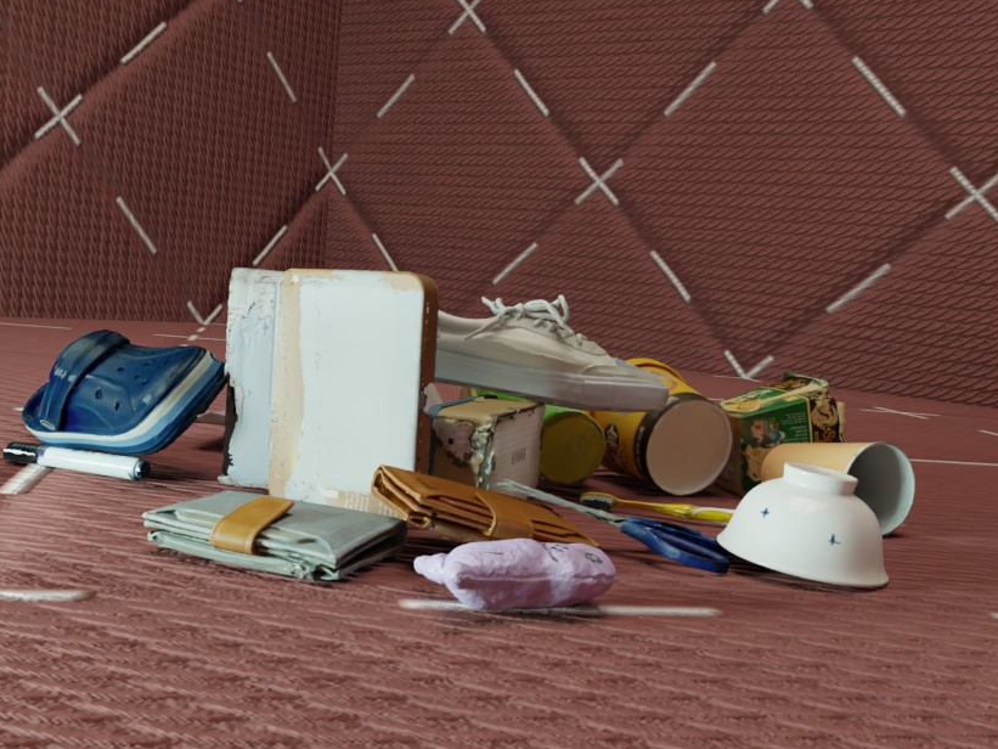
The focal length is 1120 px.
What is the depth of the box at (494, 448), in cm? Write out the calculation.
Edge pixels: (430, 442), (540, 442)
True span across the line of sight: about 8.8 cm
Span in the image = 540 - 430 = 110 px
Depth = focal length * true span / span in the image = 1120 * 8.8 / 110 = 89.6 cm
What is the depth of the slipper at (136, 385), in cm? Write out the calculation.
Edge pixels: (22, 419), (223, 363)
True span across the line of sight: about 17.2 cm
Span in the image = sqrt((223 - 22)^2 + (419 - 363)^2) = 209 px
Depth = focal length * true span / span in the image = 1120 * 17.2 / 209 = 92.2 cm
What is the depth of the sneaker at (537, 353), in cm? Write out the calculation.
Edge pixels: (435, 354), (668, 387)
True span across the line of sight: about 20.3 cm
Span in the image = sqrt((668 - 435)^2 + (387 - 354)^2) = 235 px
Depth = focal length * true span / span in the image = 1120 * 20.3 / 235 = 96.7 cm
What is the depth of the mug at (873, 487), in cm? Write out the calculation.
Edge pixels: (772, 448), (910, 509)
True span across the line of sight: about 13.0 cm
Span in the image = sqrt((910 - 772)^2 + (509 - 448)^2) = 151 px
Depth = focal length * true span / span in the image = 1120 * 13.0 / 151 = 96.4 cm
